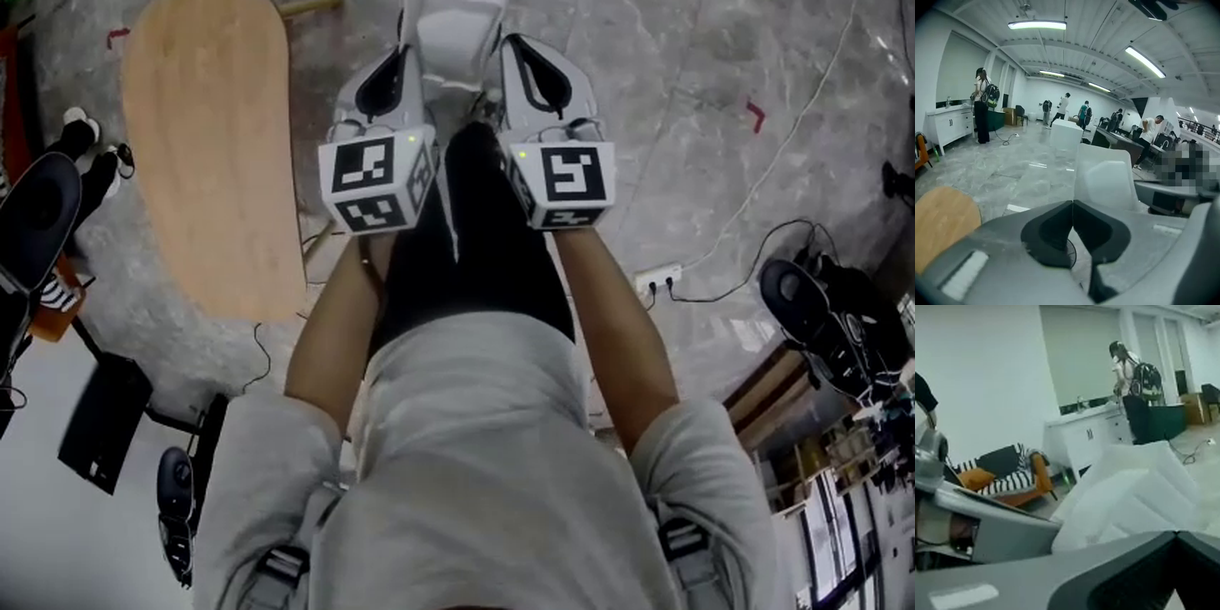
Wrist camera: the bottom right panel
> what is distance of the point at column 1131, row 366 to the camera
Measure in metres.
around 2.04 meters
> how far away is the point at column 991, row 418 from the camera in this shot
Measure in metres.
around 2.63 meters
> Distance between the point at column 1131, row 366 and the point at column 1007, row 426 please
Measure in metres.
around 1.66 meters
